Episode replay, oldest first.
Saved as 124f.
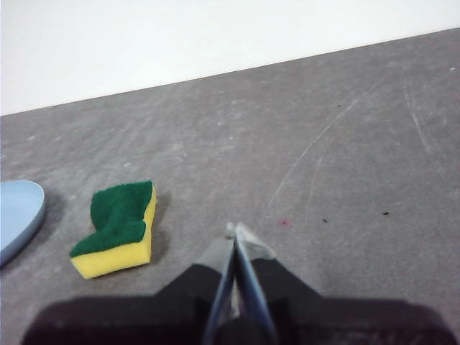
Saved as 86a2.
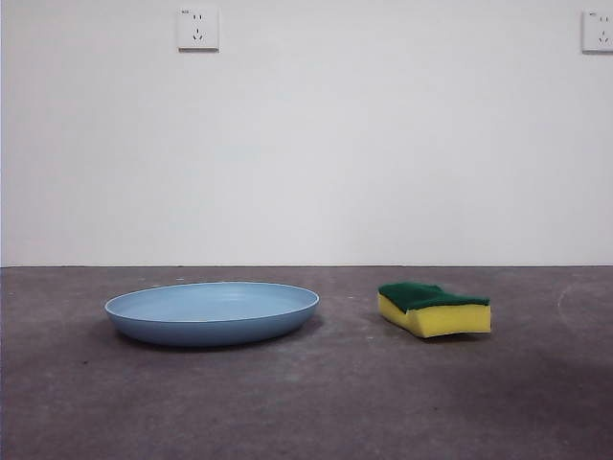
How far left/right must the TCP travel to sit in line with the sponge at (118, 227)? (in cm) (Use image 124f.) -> 10.7 cm left
